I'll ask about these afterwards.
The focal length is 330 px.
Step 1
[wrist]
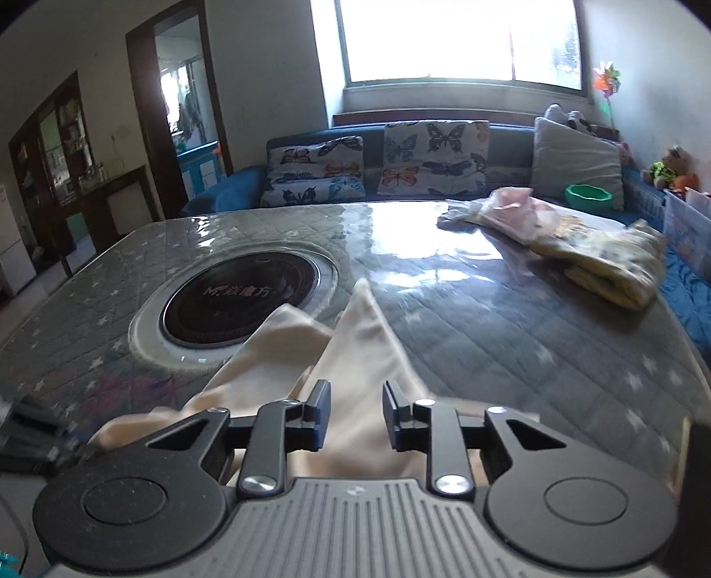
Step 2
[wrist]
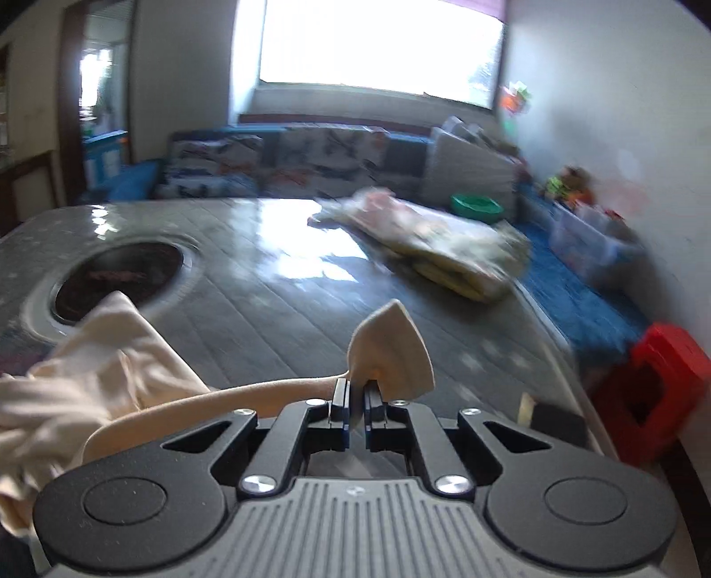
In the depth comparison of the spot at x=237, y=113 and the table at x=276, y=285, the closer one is the table at x=276, y=285.
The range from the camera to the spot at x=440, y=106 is 91 inches.
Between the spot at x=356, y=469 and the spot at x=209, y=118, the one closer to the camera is the spot at x=356, y=469.
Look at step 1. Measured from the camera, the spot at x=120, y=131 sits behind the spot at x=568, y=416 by 73 inches.
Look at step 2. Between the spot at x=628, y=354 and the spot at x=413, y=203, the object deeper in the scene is the spot at x=413, y=203.
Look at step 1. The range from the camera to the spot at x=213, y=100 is 75 inches.
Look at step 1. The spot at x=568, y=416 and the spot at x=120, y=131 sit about 133 inches from each other.
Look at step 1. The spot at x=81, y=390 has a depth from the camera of 12 inches.
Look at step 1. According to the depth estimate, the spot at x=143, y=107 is 77 inches from the camera.
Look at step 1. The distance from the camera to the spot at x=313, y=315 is 15 inches.
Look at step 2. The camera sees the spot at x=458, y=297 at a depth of 17 inches.
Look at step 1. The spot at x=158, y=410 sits 11 inches from the camera.
